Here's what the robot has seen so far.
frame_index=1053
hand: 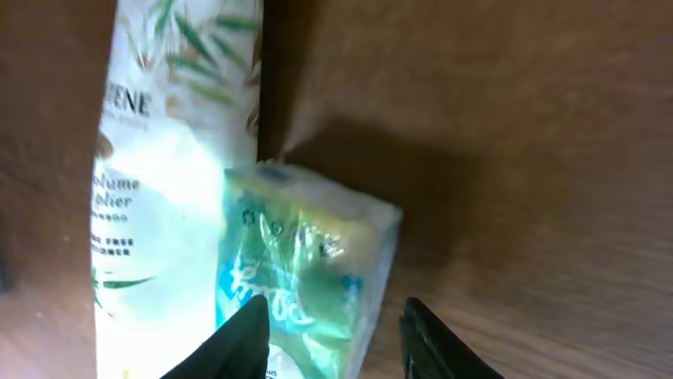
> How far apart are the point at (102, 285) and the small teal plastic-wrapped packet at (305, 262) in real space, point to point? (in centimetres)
7.9 centimetres
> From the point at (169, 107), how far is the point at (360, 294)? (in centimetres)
7.8 centimetres
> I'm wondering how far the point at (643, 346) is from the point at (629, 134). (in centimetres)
5.4 centimetres
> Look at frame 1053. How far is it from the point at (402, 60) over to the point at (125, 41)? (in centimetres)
8.3 centimetres
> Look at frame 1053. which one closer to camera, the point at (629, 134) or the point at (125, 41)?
the point at (629, 134)
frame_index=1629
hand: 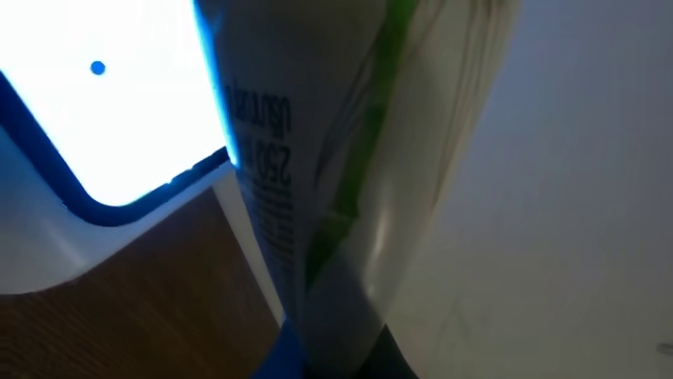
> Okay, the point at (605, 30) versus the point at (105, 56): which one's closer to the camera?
the point at (105, 56)
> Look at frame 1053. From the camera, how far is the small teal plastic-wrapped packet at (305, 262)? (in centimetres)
9.0 centimetres
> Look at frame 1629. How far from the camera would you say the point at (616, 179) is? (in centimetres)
18.7 centimetres
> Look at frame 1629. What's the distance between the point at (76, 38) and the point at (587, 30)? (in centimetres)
19.2 centimetres
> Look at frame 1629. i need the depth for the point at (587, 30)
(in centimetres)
14.7 centimetres
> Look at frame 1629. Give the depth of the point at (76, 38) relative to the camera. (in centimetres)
9.3 centimetres
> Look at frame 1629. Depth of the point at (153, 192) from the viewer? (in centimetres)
11.8 centimetres
